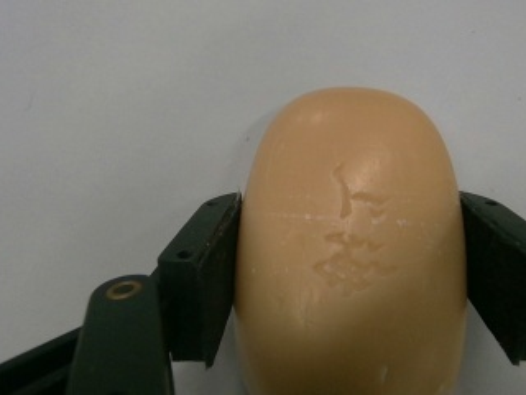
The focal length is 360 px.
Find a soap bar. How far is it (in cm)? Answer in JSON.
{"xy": [350, 295], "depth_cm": 6.8}
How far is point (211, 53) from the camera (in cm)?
13.2
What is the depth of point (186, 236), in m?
0.07
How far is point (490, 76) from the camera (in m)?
0.13
